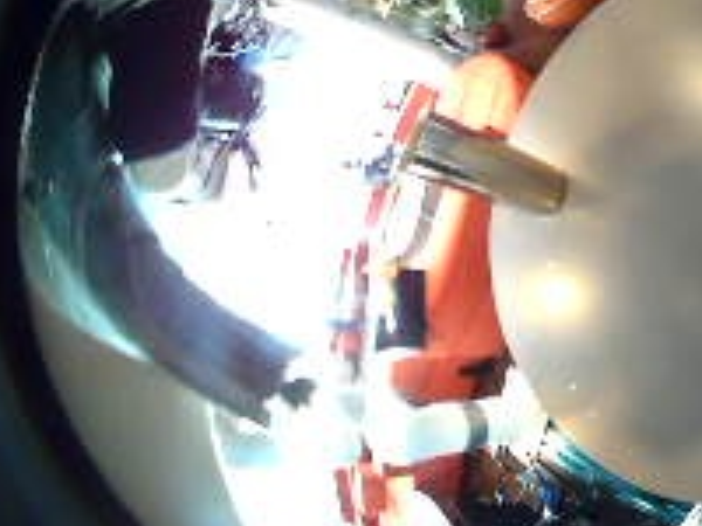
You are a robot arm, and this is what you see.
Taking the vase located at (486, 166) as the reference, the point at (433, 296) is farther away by 2.7 ft.
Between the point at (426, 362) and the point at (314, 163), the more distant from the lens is the point at (314, 163).
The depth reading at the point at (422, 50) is 7.2 ft.
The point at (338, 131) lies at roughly 14.3 ft from the camera.
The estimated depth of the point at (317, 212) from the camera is 15.4 ft.
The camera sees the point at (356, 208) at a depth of 15.8 ft.
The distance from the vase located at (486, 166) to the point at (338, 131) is 14.9 ft.
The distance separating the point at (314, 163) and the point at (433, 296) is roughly 12.9 ft.
